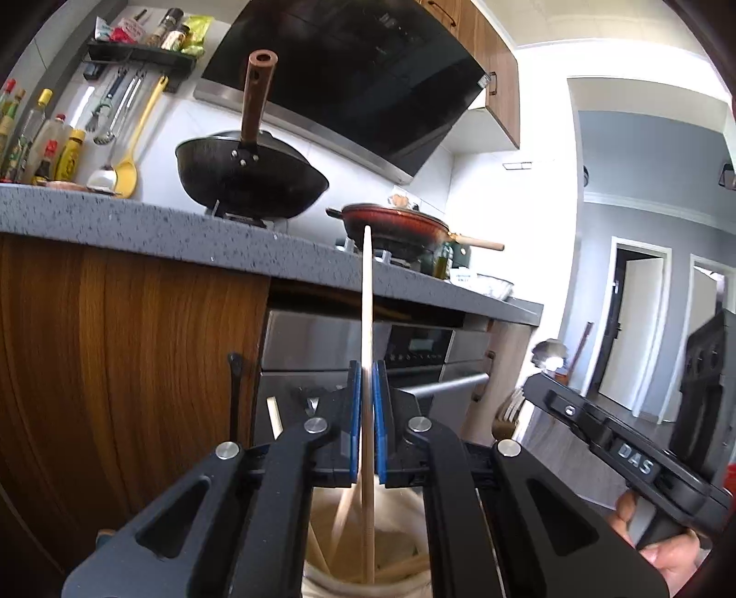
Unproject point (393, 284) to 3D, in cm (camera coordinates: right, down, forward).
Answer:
(4.0, -2.3, 39.0)

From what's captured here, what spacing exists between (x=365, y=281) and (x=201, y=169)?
1.480 feet

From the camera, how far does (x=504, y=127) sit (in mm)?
943

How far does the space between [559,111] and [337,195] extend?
1144 millimetres

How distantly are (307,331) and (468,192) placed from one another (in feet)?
4.08

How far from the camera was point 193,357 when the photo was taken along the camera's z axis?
10.33 inches

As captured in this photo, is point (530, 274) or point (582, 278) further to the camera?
point (582, 278)

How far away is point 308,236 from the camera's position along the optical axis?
0.94 metres

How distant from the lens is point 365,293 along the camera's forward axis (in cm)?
15.6

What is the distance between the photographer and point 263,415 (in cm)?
32.9

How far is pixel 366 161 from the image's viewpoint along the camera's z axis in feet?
3.21

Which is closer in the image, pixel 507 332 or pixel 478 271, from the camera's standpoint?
pixel 507 332

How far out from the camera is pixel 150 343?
0.23 m

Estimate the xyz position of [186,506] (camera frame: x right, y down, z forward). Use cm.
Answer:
(-4.5, 5.2, 4.7)

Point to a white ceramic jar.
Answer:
(398,587)

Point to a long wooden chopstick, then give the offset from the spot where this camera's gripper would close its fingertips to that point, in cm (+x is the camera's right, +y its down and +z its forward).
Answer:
(367, 299), offset (0.2, -3.6, 2.3)

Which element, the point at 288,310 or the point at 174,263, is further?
the point at 288,310

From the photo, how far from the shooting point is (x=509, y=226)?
1102 mm

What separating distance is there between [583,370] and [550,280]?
9.147 ft
